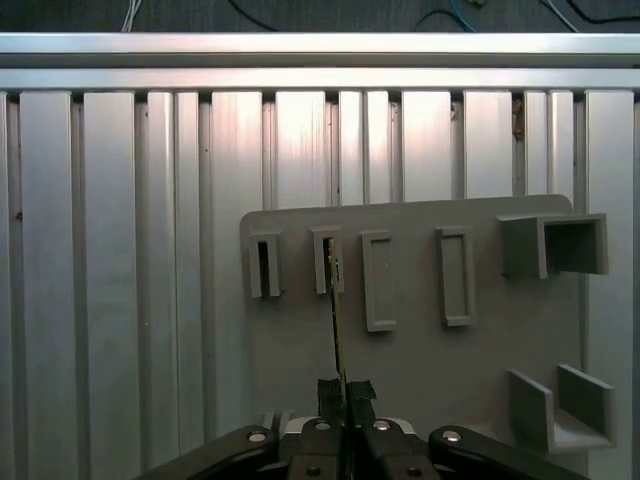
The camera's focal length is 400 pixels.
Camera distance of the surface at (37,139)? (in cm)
24.5 centimetres

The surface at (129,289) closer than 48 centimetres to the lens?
yep

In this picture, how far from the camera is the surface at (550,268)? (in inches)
9.6 inches

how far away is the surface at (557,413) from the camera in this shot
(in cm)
23.8 centimetres

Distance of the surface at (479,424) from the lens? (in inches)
9.6 inches

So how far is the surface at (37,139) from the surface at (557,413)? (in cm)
36.3 centimetres

